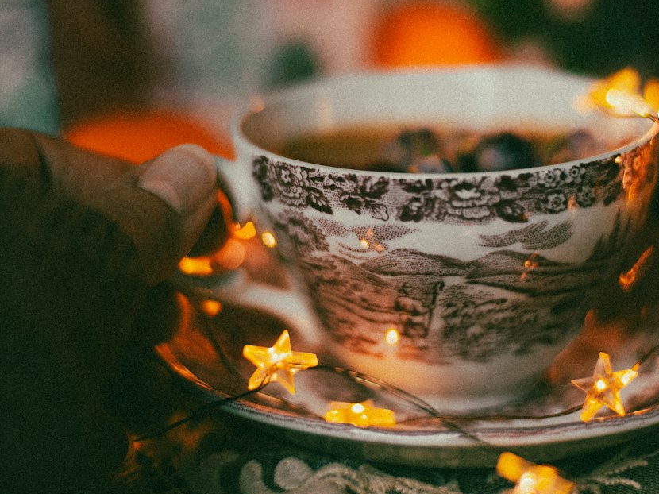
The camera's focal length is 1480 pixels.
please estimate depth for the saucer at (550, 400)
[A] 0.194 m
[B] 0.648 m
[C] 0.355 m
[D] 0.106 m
C
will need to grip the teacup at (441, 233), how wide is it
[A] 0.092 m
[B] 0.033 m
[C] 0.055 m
A
